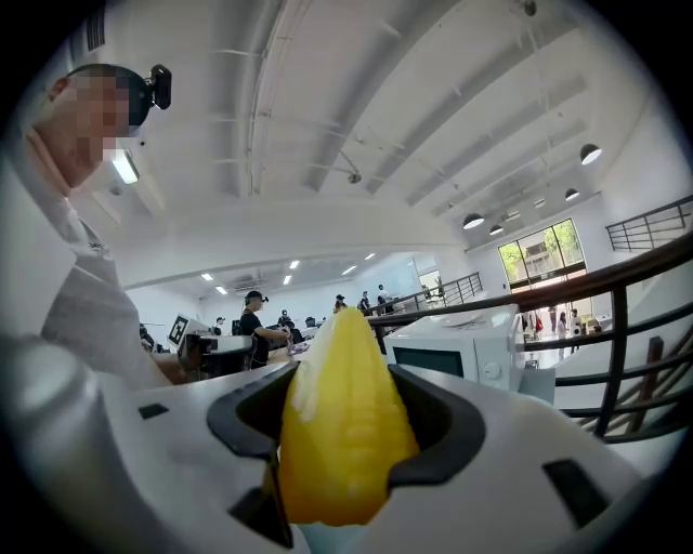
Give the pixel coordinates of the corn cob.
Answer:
(342, 372)

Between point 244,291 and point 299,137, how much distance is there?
214.47 inches

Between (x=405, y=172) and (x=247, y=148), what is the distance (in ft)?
10.582

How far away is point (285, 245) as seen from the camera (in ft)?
8.751

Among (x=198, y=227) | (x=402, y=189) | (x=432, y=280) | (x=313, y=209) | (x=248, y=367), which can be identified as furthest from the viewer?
(x=432, y=280)

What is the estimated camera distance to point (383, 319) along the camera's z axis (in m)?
1.177

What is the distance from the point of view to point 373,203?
12.503 feet

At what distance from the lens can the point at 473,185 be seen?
373.0 centimetres

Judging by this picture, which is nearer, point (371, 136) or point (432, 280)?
point (371, 136)

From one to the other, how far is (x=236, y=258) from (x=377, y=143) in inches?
119.31

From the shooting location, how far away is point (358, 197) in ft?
11.630

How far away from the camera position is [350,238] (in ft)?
10.775

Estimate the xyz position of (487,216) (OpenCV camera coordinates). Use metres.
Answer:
(5.455, -2.506, 4.919)

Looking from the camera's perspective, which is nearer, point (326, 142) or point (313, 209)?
point (326, 142)

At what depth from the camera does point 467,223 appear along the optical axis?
10.003 feet

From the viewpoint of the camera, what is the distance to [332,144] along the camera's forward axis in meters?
2.110

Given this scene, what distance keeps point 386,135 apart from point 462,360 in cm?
339.3

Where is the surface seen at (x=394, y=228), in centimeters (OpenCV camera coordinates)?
(122.5, -133.9, 393.8)
